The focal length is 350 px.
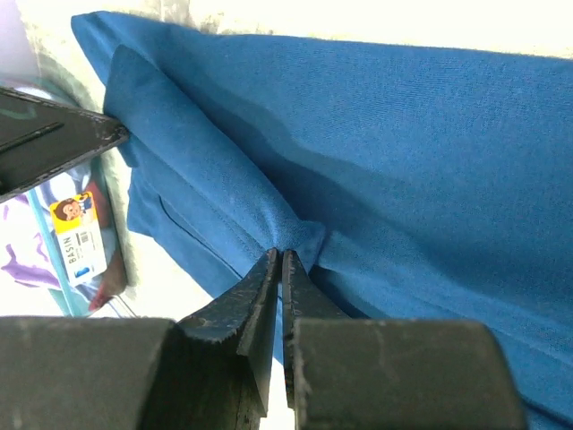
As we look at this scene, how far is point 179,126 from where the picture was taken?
197 mm

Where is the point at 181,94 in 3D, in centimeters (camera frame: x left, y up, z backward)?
(6.8, 7.2, -21.1)

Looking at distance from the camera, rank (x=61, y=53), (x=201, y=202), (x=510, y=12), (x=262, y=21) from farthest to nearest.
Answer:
(x=61, y=53)
(x=201, y=202)
(x=262, y=21)
(x=510, y=12)

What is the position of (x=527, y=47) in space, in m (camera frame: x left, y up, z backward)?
(-0.072, 0.051, -0.107)

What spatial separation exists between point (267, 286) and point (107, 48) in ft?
0.84

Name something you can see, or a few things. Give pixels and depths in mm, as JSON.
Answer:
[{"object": "sticker", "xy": [78, 241], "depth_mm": 423}]

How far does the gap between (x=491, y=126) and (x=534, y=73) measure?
1.9cm

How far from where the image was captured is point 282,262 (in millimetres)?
129

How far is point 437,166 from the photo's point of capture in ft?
0.43

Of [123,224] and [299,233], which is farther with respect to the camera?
[123,224]

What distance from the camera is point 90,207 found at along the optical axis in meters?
0.42

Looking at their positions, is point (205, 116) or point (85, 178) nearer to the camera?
point (205, 116)

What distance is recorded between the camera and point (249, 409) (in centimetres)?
7.1

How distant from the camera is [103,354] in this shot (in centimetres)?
3.2

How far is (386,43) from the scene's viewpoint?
0.14 meters

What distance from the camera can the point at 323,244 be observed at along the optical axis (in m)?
0.18

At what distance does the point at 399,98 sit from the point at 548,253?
0.244 feet

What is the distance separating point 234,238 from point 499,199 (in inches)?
5.62
